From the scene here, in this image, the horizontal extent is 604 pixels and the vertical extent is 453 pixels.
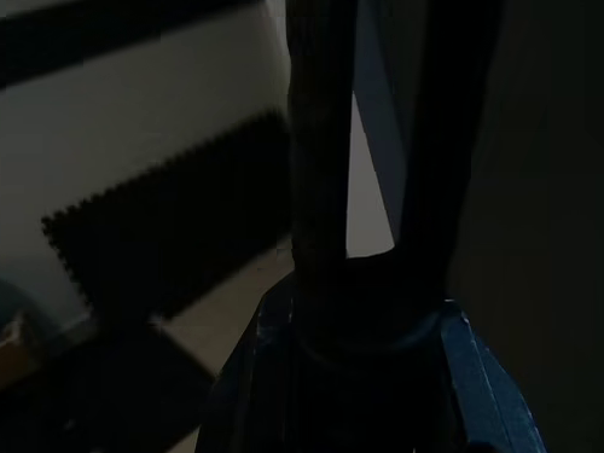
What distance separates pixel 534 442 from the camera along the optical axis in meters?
0.06

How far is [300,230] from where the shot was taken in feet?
0.22

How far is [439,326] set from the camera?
0.07 metres

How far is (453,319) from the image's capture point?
0.08 m

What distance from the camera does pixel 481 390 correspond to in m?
0.07

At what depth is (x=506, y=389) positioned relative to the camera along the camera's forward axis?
69 mm

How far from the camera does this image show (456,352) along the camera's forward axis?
0.07 meters

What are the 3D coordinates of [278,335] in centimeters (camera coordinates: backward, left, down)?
(-7.6, 0.4, 1.7)

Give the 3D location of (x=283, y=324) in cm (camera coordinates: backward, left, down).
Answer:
(-7.7, 0.3, 1.6)

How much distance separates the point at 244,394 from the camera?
68mm

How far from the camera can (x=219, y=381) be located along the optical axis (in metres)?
0.07
